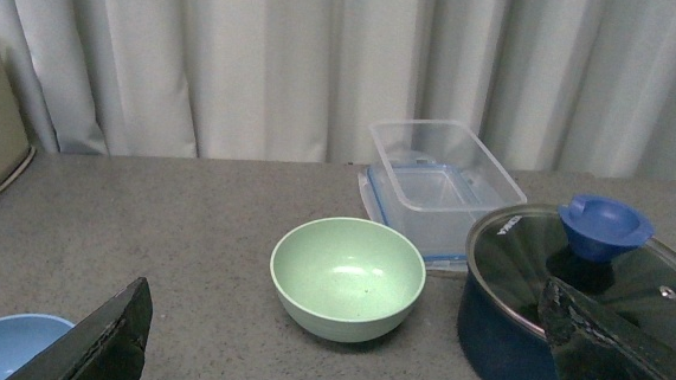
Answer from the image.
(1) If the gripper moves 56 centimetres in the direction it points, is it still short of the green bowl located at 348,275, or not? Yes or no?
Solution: no
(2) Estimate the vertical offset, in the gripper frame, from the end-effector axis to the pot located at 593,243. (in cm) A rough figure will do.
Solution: down: 12
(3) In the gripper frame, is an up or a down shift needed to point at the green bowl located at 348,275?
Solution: down
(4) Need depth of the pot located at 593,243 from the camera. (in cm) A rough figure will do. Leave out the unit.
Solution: 32
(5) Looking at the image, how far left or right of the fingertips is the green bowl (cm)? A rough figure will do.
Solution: right: 4
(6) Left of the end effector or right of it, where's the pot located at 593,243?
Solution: right
